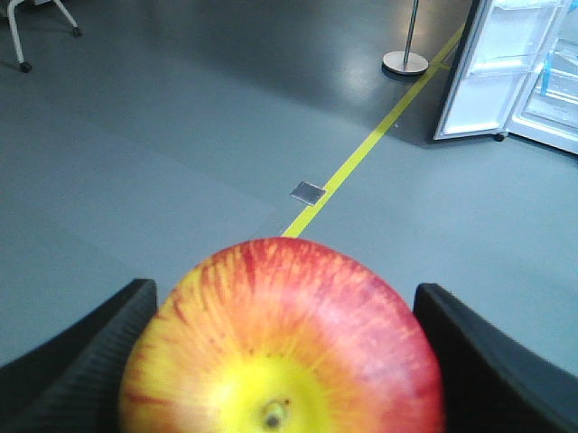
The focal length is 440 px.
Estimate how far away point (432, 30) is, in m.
3.148
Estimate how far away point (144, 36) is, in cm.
290.0
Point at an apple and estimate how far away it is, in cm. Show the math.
Pixel: (280, 337)
Edge pixels: (142, 335), (424, 335)
Apparent size = 424 - 142 = 282 px
Actual size ≈ 6.1 cm
Distance = focal length × actual size / apparent size = 440 × 6.1 / 282 = 9.5 cm
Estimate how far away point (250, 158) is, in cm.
201.5
